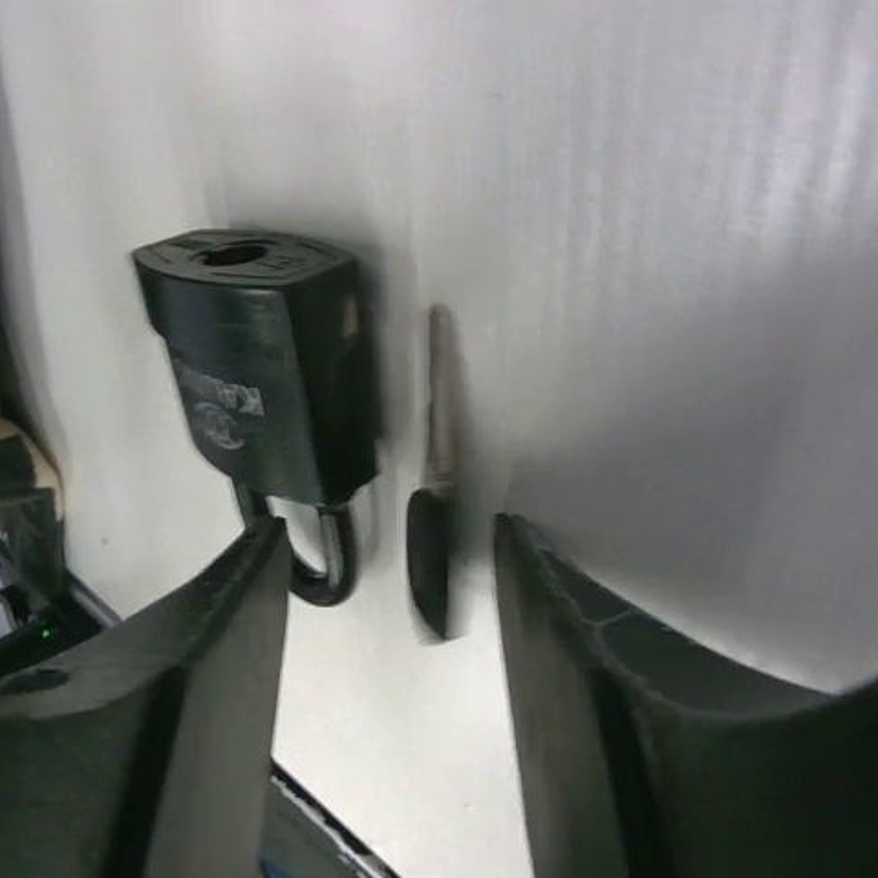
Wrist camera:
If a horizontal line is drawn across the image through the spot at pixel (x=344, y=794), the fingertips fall above it.
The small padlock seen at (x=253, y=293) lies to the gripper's left.
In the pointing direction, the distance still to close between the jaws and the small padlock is 0.03m.
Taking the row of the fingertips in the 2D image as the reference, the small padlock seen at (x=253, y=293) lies above it.
